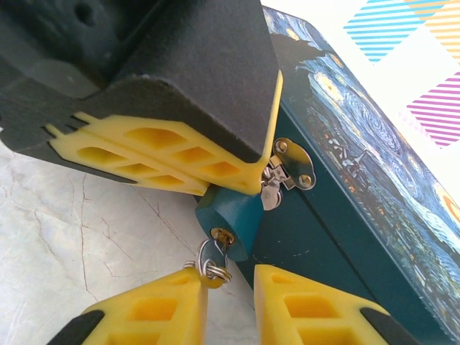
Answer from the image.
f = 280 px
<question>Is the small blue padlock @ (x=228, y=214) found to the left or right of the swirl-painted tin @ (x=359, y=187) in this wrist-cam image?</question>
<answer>Left</answer>
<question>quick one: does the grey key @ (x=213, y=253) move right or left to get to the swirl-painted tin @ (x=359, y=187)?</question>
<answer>Right</answer>
